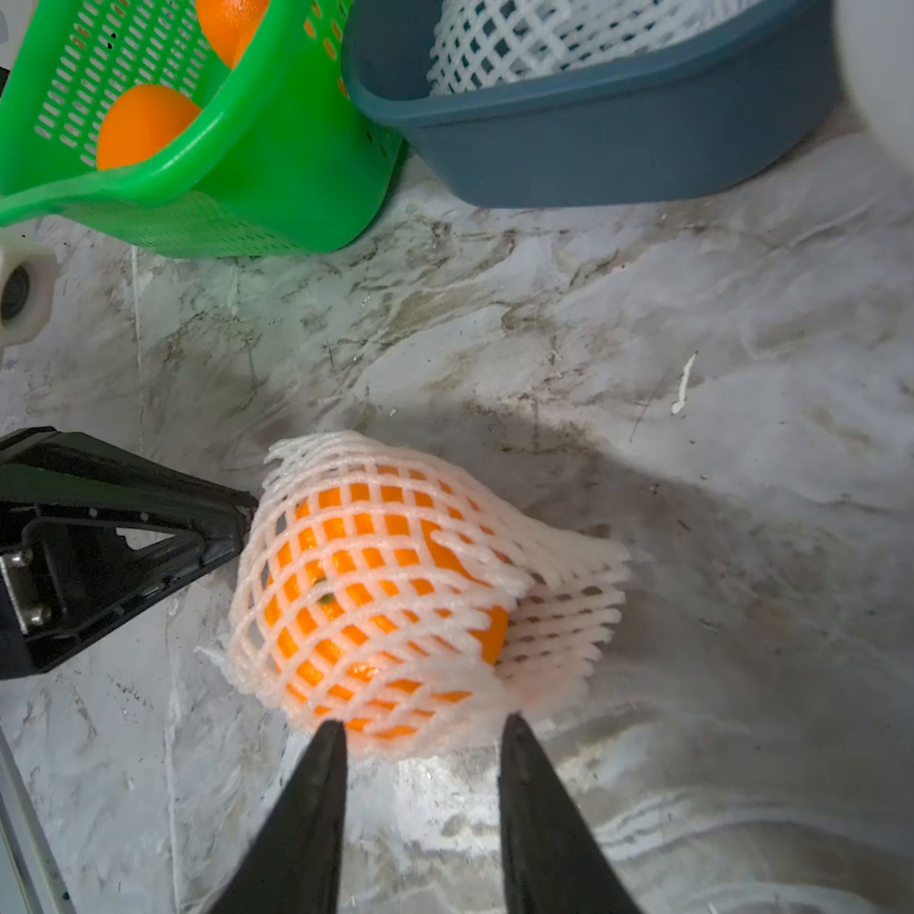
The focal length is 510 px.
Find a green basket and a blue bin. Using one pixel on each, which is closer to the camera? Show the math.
Green basket: at (273, 179), depth ≈ 20.2 cm
Blue bin: at (663, 125), depth ≈ 14.2 cm
Compare the depths: 14.2 < 20.2
Closer: blue bin
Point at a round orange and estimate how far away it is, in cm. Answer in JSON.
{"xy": [151, 112], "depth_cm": 27.8}
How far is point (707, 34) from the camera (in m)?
0.12
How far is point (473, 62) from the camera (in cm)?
17.7
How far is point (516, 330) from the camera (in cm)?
19.6
